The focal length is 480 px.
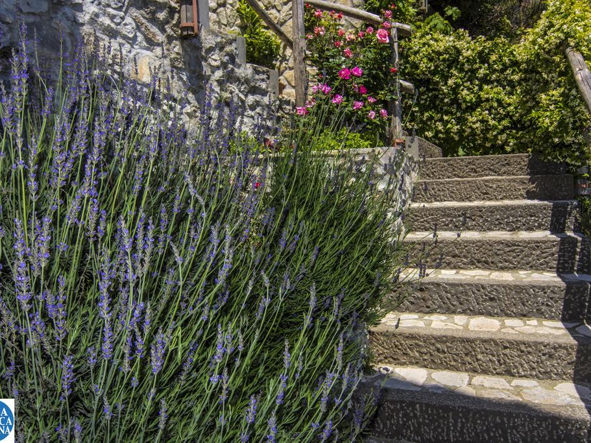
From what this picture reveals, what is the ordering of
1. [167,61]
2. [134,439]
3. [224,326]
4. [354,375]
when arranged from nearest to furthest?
[134,439]
[224,326]
[354,375]
[167,61]

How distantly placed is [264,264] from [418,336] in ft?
3.65

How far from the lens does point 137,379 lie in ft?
3.91

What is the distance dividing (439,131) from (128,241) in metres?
5.34

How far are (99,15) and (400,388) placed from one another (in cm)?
271

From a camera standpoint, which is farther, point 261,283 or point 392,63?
point 392,63

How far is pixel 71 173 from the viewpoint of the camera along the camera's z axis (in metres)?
1.74

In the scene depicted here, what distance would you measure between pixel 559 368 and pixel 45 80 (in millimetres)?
2771

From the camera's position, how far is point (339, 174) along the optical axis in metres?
2.68

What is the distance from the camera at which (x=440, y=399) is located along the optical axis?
85.1 inches

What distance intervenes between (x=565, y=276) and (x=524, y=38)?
2.76 metres

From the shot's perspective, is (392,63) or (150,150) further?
(392,63)

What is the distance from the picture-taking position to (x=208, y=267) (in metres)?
1.43

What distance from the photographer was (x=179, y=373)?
1.44 metres

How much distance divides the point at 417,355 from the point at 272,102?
2.42 meters

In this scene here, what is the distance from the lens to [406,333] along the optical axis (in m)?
2.59

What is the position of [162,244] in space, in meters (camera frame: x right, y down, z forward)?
(-0.42, 0.07, 1.51)

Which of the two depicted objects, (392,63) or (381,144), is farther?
(392,63)

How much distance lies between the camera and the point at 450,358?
2.52 metres

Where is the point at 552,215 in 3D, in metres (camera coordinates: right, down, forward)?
(1.83, -0.04, 3.38)

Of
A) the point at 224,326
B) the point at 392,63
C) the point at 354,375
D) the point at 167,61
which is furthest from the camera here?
the point at 392,63

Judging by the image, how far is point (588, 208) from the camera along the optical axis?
150 inches

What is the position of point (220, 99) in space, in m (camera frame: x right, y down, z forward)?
(-0.44, -0.71, 2.80)
